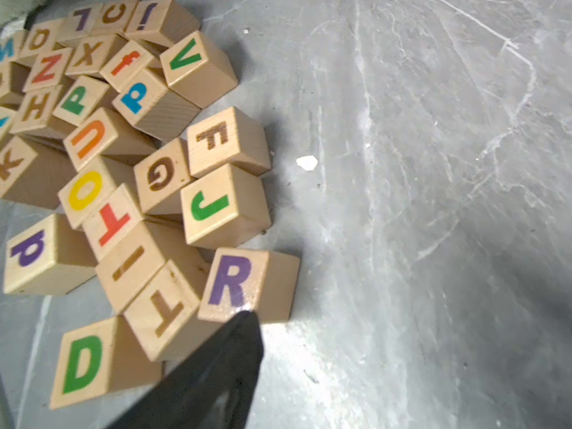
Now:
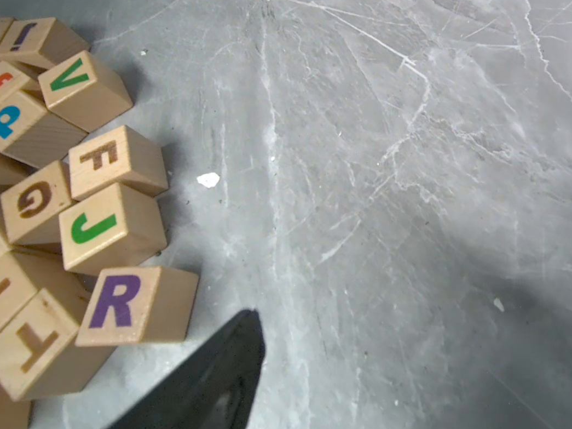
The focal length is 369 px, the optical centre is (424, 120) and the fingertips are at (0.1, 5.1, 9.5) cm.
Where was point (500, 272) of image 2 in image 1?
out of view
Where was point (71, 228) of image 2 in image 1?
[191, 204]
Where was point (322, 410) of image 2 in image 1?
[420, 415]
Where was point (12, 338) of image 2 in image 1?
[147, 302]
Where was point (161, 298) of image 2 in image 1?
[269, 283]
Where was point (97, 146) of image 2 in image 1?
[210, 125]
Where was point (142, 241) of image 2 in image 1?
[250, 221]
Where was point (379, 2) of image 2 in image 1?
out of view
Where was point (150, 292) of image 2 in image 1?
[259, 276]
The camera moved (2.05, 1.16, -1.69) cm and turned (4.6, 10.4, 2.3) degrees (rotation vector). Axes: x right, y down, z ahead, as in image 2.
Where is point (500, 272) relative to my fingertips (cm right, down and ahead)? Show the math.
In image 1: out of view, so can't triangulate
Depth by eye ≈ 18.5 cm
Right of the camera ≈ 3.8 cm
Down from the camera ≈ 7.1 cm
From the fingertips = (right, down, depth) − fingertips = (3.8, 7.1, 18.5) − (0.1, 5.1, 9.5) = (3.7, 2.0, 9.0) cm
If I closed now, would that point be between the fingertips? no
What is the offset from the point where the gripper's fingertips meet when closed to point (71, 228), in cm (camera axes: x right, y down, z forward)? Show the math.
In image 1: (191, 204)
Lens distortion: small
Corrected for the turn = (191, 204) rotated by (-4.6, -10.4, -2.3) degrees = (81, 264)
Parallax in y = 264 − 228 = 36 px
Pixels from centre = 264 − 120 = 144 px
Depth = (focal length × move down − pixels from centre × move ahead) ÷ parallax = (369 × 1.16 − 144 × (-1.69)) ÷ 36 = (428.04 − (-243.36)) ÷ 36 = 671.4 ÷ 36 = 18.6 cm
Right of the camera ≈ -17.9 cm
Down from the camera ≈ 5.1 cm
From the fingertips = (right, down, depth) − fingertips = (-17.9, 5.1, 18.6) − (0.1, 5.1, 9.5) = (-18.0, 0.0, 9.1) cm
If I closed now, would that point be between the fingertips? no
